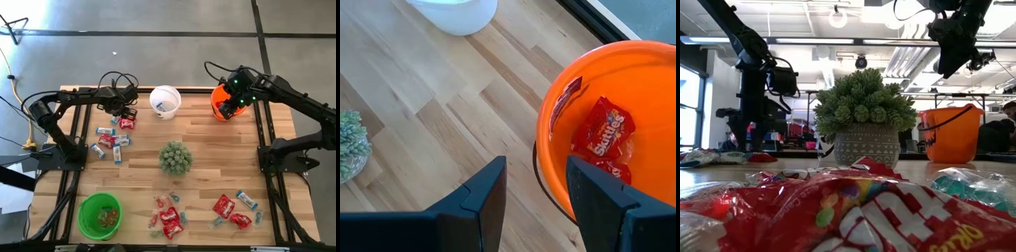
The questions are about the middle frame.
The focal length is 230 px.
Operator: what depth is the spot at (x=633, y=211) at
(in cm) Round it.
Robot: 6
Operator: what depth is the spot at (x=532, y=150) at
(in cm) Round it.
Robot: 32
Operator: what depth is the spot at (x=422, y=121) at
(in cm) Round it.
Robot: 34
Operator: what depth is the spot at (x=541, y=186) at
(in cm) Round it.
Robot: 31
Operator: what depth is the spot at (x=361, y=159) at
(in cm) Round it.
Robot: 31
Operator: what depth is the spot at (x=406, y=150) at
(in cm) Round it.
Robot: 34
